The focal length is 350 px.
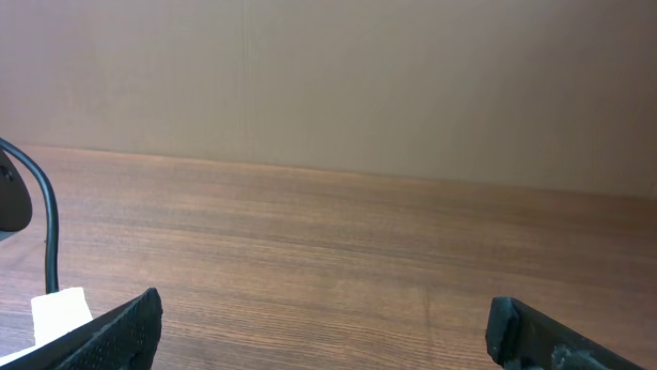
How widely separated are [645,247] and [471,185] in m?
0.24

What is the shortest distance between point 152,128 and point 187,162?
0.307ft

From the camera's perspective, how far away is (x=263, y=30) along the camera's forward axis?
21.74 inches

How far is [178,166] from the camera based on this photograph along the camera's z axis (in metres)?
0.63

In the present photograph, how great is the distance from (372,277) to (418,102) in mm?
321

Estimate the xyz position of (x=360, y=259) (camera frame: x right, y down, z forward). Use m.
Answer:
(0.038, 0.088, 0.411)

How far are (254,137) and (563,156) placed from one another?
537mm

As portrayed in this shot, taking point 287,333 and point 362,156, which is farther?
point 362,156

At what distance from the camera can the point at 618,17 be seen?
1.605 ft

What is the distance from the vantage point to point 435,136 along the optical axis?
594 millimetres

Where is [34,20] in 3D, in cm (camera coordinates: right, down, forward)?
(-50.0, -27.9, 58.8)

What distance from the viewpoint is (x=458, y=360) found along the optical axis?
29.3 cm

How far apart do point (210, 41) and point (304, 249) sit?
1.261ft

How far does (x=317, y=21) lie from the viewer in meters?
0.54

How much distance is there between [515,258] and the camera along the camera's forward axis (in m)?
0.42

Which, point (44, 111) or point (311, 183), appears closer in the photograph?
point (311, 183)

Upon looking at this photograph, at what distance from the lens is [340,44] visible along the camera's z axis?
0.55m

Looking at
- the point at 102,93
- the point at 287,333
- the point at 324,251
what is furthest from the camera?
the point at 102,93

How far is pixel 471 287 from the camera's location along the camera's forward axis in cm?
37.6

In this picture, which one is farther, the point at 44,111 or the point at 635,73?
the point at 44,111

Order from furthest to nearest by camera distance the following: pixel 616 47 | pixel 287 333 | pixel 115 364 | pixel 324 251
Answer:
pixel 616 47
pixel 324 251
pixel 287 333
pixel 115 364

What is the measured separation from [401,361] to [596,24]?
21.36 inches

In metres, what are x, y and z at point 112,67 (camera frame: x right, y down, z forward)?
(-0.380, -0.206, 0.608)
